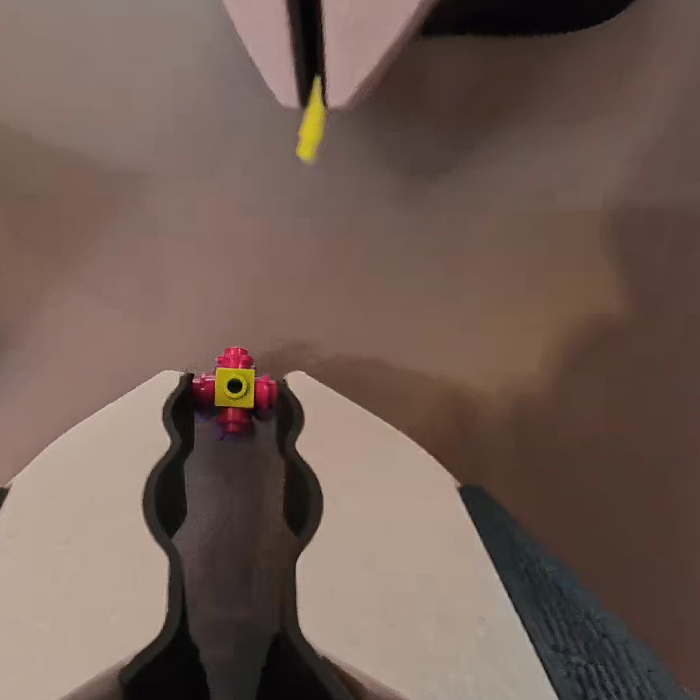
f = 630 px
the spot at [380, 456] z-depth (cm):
10
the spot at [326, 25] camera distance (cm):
11
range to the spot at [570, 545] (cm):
17
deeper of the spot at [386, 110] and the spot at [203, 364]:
spot at [386, 110]
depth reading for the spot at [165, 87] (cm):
18
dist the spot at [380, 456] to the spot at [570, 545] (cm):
9
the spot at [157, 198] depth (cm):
17
